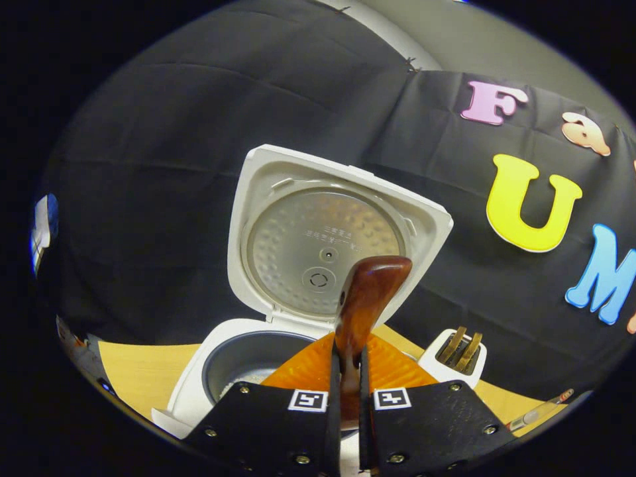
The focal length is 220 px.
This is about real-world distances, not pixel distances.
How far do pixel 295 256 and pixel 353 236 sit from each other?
68mm

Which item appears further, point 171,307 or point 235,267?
point 171,307

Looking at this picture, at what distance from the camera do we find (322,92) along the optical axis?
724mm

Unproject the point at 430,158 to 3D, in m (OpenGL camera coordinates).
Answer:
(0.431, 0.361, -0.702)

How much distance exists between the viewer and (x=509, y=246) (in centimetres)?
47.4

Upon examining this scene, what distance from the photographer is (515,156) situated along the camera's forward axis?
441 millimetres

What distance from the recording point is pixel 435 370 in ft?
0.759

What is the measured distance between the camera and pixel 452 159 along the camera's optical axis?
24.95 inches

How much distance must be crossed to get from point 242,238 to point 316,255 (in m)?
0.084

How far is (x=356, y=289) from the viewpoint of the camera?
3.46 inches

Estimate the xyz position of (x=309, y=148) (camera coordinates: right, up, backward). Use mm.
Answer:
(-48, 422, -824)

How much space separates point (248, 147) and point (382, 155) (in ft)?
1.922

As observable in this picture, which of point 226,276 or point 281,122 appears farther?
point 226,276

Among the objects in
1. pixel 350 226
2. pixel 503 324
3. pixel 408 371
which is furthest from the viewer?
pixel 503 324

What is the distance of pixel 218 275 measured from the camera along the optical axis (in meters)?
0.868

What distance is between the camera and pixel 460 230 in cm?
60.5

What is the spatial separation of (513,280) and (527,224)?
8.41 inches

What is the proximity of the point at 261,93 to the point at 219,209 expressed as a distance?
0.564 m

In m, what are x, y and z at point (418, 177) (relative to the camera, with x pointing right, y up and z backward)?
(0.385, 0.276, -0.742)

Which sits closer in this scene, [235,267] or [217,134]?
[235,267]

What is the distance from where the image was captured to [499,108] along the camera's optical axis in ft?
1.488

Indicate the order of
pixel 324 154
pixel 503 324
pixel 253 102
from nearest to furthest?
pixel 503 324 → pixel 253 102 → pixel 324 154

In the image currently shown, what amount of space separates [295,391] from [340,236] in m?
0.179
